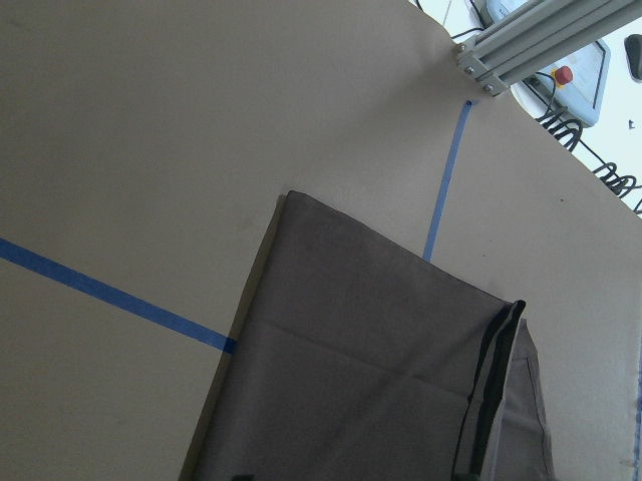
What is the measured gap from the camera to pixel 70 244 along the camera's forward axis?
0.29 metres

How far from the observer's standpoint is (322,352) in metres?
0.37

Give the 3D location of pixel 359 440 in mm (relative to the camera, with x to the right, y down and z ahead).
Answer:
(30, 157, 372)

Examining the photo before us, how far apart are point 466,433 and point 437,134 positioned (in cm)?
29.6

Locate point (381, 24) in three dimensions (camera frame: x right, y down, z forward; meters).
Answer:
(0.061, -0.222, 0.473)

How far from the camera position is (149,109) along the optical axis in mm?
332

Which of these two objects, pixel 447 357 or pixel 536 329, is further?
pixel 536 329

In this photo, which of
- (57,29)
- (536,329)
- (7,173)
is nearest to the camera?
(7,173)

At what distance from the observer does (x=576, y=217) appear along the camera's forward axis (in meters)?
0.60

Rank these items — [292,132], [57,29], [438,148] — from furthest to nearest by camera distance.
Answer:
[438,148]
[292,132]
[57,29]

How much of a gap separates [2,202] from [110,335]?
0.331 ft

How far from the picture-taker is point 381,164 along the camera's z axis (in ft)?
1.44

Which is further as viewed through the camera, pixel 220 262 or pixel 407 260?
pixel 407 260

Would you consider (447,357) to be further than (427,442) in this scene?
Yes

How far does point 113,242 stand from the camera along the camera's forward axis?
0.30 m

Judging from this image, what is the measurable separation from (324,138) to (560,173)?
0.36 m

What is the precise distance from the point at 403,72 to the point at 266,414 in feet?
1.16

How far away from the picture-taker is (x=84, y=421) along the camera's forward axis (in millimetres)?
277

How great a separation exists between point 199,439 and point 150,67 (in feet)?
0.86

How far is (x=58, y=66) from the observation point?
0.30 m

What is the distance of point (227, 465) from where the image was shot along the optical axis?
0.31 meters

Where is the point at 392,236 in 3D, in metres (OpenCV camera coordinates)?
(0.066, -0.006, 0.430)

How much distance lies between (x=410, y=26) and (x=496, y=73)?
10.7 centimetres
